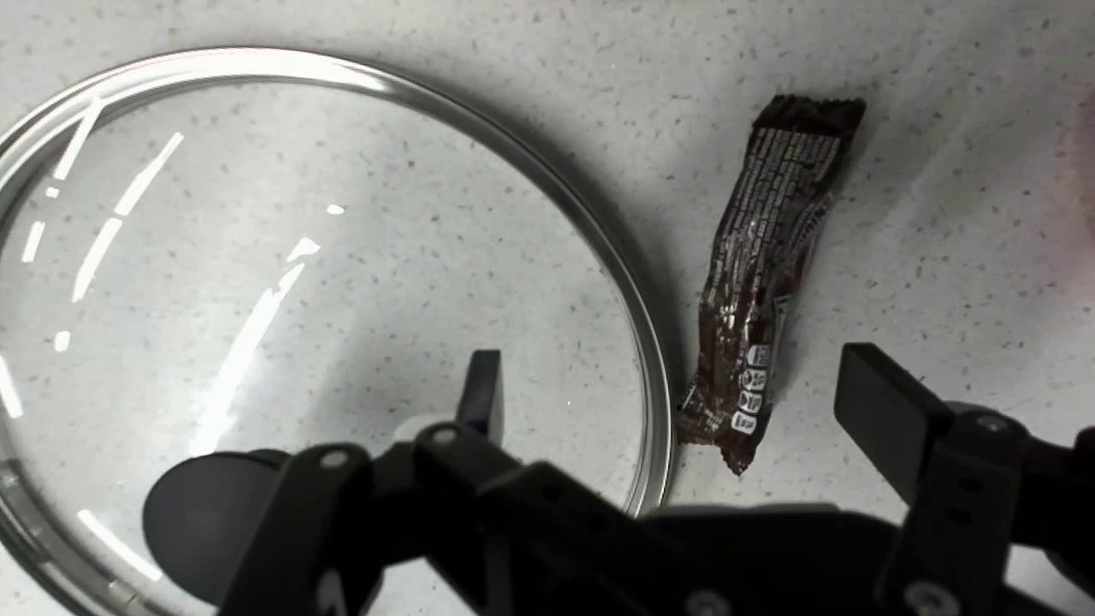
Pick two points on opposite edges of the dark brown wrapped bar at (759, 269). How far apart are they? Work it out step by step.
True span ~ 12.0 cm
Edge pixels: (705, 444), (812, 99)
Span in the image = sqrt((812 - 705)**2 + (444 - 99)**2) = 361 px
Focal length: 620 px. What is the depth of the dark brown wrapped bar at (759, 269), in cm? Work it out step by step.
Depth = focal length * true span / span in the image = 620 * 12.0 / 361 = 20.6 cm
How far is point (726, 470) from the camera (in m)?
0.257
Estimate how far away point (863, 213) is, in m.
0.220
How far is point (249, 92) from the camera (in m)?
0.207
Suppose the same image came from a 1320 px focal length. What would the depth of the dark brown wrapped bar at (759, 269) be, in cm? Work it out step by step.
Depth = focal length * true span / span in the image = 1320 * 12.0 / 361 = 43.9 cm
